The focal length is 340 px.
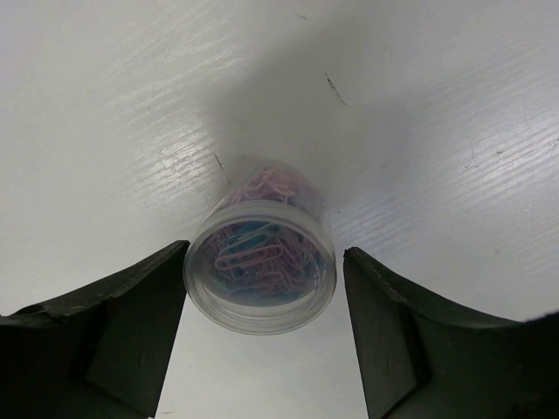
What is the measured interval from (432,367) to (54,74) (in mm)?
185

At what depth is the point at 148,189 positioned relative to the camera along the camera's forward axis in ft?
0.576

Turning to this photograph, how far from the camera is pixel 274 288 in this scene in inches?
5.48

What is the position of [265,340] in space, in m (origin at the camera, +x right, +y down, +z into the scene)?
(-0.008, 0.079, 0.211)

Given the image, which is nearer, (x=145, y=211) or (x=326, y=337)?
(x=145, y=211)

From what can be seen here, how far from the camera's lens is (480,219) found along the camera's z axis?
17.7 cm

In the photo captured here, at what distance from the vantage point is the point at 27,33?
5.88 inches

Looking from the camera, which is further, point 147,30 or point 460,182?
point 460,182

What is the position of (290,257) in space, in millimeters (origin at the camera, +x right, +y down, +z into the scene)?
(4, 17, 134)

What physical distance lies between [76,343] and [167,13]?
0.444 ft

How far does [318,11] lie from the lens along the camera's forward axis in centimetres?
14.4

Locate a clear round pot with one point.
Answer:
(259, 284)

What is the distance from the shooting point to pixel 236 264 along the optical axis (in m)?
0.134

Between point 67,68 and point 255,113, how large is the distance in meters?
0.088

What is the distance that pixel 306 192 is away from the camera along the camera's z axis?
17.1 cm

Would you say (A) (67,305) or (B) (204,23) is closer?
(A) (67,305)

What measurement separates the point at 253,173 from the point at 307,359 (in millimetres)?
125

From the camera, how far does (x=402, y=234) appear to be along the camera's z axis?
18.2cm
